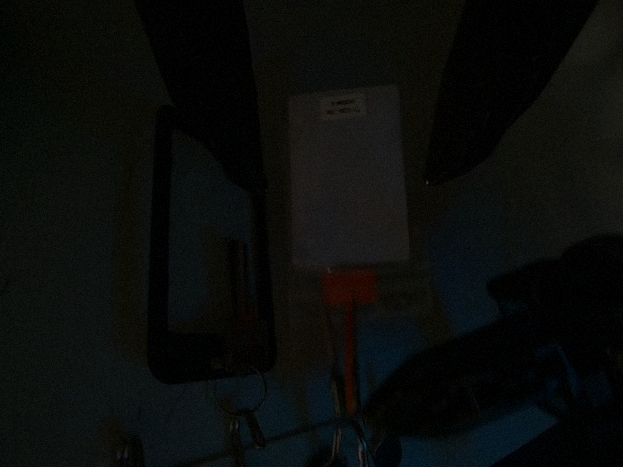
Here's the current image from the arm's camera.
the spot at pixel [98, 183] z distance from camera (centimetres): 15.1
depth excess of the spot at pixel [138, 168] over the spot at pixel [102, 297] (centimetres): 2.1
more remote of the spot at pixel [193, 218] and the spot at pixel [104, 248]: spot at pixel [193, 218]
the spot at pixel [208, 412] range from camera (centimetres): 15.6
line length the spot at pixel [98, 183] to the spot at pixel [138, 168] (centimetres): 1.7
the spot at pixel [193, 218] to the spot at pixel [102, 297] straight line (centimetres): 4.9
